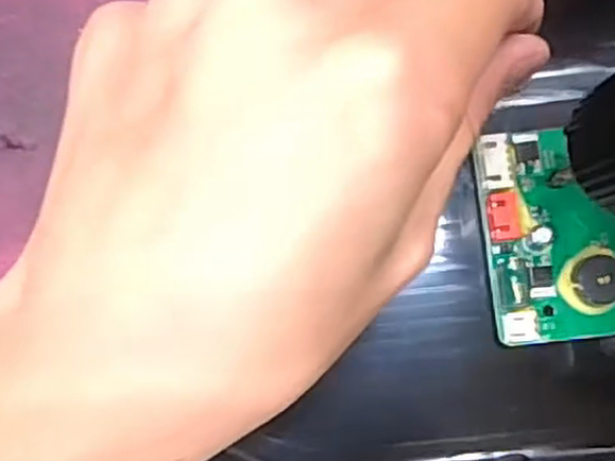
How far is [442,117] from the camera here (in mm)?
125

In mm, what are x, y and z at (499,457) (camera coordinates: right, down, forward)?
(54, 64, 220)

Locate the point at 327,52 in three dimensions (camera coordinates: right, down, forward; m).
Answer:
(0.003, -0.027, 0.121)

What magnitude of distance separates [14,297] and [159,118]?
0.05 m

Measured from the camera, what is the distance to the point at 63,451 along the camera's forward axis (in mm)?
140

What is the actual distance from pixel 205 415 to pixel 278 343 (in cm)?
2.0

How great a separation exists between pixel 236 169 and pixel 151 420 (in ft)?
0.16

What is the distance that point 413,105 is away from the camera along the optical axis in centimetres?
12.1

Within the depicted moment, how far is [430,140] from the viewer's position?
12.5 cm

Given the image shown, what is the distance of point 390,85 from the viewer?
0.12 meters

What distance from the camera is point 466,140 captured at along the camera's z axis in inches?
6.71

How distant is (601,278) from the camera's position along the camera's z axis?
21.8 cm

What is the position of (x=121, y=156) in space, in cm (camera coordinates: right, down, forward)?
(-3.3, -1.3, 13.9)

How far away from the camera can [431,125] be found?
0.12m

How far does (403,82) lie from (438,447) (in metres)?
0.16

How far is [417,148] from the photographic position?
12.4 cm
